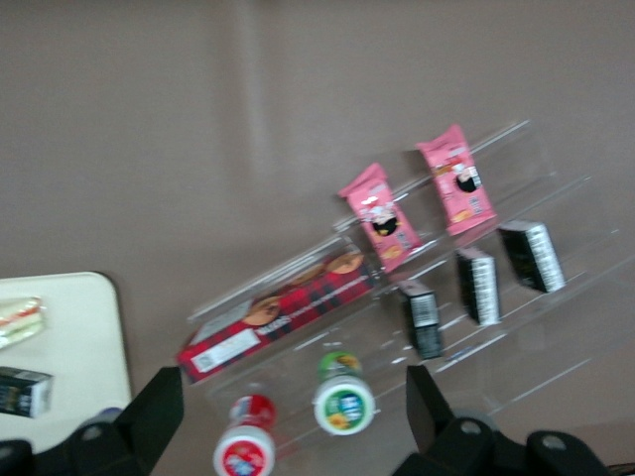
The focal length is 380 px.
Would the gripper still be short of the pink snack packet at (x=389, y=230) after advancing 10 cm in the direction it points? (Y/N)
Y.
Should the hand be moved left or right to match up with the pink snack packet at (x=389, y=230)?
The pink snack packet at (x=389, y=230)? right.
